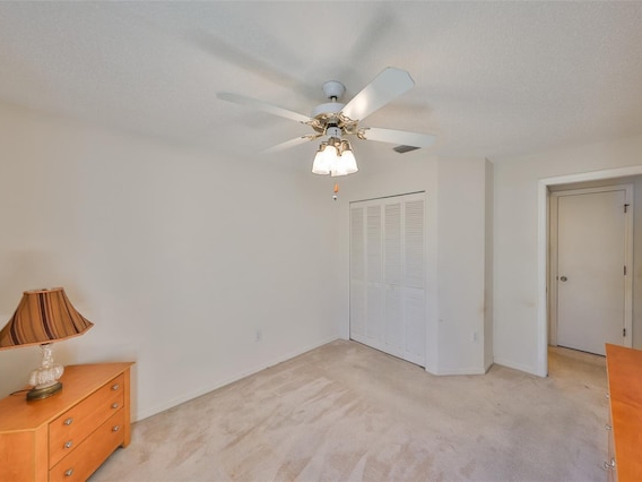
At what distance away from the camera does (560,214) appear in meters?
3.33

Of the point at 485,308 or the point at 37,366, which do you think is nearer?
the point at 37,366

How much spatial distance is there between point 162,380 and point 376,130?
8.49 ft

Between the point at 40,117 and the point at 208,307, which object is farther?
the point at 208,307

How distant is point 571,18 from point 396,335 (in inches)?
119

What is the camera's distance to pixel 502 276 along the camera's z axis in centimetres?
290

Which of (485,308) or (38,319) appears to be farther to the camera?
(485,308)

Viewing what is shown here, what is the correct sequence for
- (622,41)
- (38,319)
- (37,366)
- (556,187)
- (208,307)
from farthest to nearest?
(556,187), (208,307), (37,366), (38,319), (622,41)

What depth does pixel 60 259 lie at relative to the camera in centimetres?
192

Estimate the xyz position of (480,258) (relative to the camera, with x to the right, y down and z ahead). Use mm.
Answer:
(1704, 187, 2769)

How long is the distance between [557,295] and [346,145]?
147 inches

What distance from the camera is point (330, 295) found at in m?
3.78

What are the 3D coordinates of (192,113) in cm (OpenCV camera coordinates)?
(-88, -87, 187)

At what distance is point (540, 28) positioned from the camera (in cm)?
105

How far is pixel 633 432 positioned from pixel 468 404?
156 cm

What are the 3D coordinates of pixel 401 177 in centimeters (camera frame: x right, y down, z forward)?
(96, -75, 312)

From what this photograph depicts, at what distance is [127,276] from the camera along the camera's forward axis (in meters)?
2.18

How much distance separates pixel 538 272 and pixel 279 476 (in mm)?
2900

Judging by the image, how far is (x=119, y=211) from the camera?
2139 millimetres

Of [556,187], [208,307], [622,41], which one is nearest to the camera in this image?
[622,41]

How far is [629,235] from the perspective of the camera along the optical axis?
286 centimetres

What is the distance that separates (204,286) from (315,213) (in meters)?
1.64

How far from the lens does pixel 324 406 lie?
228 cm
